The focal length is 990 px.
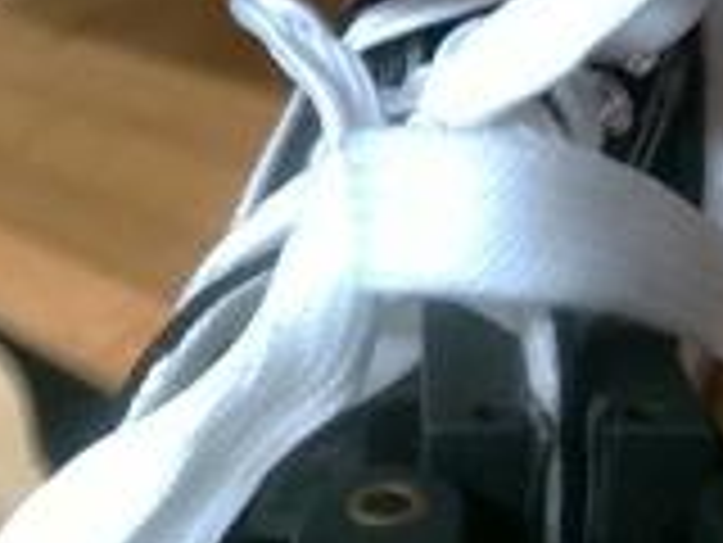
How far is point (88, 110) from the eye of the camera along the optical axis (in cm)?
28.2

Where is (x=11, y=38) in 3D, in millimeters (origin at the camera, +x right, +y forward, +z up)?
(-111, 323, 74)

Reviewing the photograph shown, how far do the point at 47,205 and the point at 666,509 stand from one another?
209 mm

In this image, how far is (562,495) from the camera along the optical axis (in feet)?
0.272

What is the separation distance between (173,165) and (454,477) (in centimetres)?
18.8

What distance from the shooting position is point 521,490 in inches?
3.13

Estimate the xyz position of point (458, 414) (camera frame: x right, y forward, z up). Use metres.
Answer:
(0.008, 0.081, -0.012)

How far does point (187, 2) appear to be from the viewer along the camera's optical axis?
31.0 cm

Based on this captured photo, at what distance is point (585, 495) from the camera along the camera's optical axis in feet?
0.265

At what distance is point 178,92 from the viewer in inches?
10.94

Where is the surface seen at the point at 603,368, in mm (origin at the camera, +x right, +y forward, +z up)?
(22, 86, -9)

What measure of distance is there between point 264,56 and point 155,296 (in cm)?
9.1

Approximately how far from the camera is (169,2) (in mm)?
313

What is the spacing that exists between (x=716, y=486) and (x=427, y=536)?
0.074 feet

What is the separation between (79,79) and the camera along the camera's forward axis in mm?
296

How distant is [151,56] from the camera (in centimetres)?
29.4

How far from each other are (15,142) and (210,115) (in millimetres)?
58
